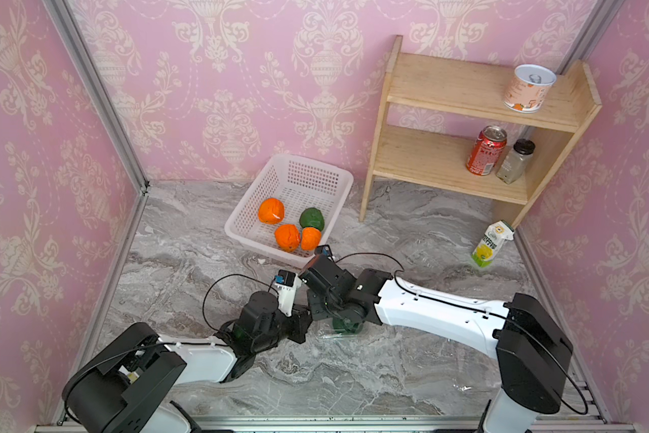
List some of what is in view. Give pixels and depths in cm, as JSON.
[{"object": "glass spice jar", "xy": [511, 169], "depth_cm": 89.8}, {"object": "wooden shelf", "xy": [487, 162], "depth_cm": 90.4}, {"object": "red soda can", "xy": [483, 157], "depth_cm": 89.8}, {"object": "green white juice carton", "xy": [496, 235], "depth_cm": 93.5}]
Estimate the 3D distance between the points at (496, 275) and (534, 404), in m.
0.590
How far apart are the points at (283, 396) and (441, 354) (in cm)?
37.6
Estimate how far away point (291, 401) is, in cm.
81.7
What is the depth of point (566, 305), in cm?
98.1
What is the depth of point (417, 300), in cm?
54.7
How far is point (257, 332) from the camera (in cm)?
69.8
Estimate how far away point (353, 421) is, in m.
0.817
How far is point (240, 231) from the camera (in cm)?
104.5
